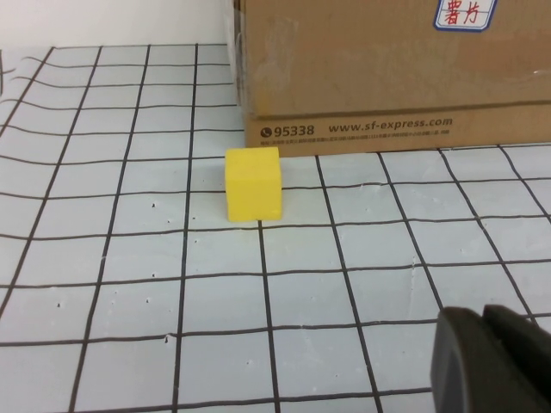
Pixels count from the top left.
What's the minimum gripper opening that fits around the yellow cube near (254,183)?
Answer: To fit around the yellow cube near (254,183), the fingers should spread 3.5 centimeters.
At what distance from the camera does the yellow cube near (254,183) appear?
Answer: The depth of the yellow cube near (254,183) is 32.8 centimeters.
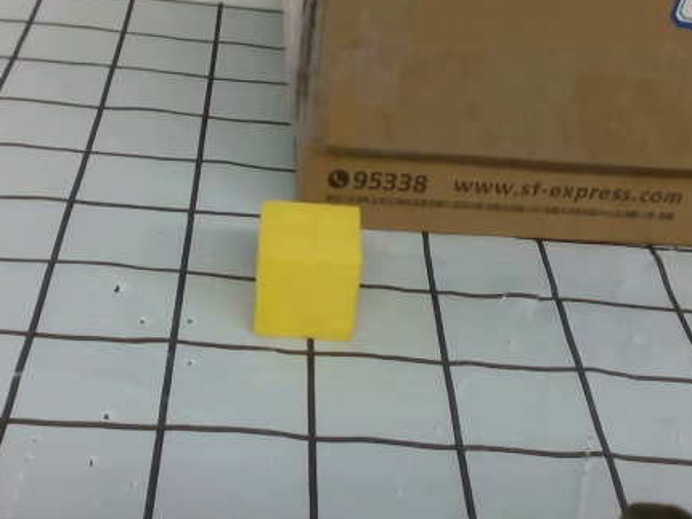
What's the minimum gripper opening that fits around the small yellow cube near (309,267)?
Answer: To fit around the small yellow cube near (309,267), the fingers should spread 3.6 centimeters.
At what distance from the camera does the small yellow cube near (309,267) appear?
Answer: The depth of the small yellow cube near (309,267) is 32.8 centimeters.
